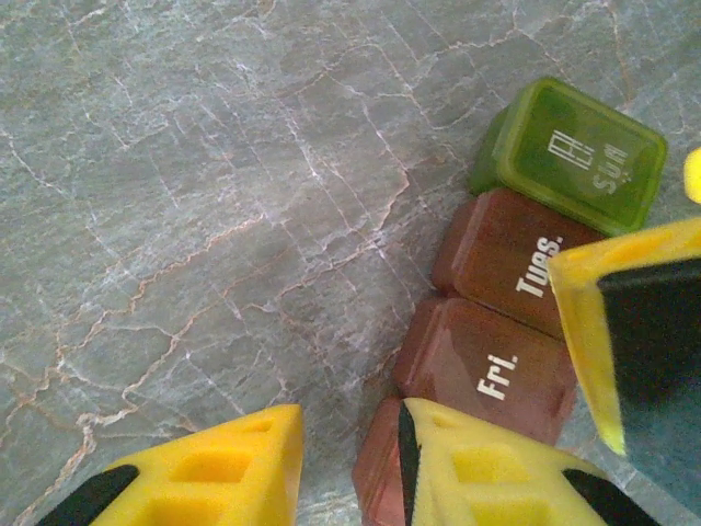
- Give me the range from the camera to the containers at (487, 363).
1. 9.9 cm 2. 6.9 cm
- 1. 9.9 cm
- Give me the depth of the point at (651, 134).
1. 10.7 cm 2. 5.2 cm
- 1. 10.7 cm
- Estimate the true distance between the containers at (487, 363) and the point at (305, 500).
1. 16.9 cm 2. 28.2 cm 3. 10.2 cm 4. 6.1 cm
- 4. 6.1 cm
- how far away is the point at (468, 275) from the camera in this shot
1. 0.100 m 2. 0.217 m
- 1. 0.100 m
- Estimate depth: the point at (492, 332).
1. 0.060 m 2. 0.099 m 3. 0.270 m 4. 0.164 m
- 2. 0.099 m
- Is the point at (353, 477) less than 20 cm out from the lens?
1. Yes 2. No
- 1. Yes
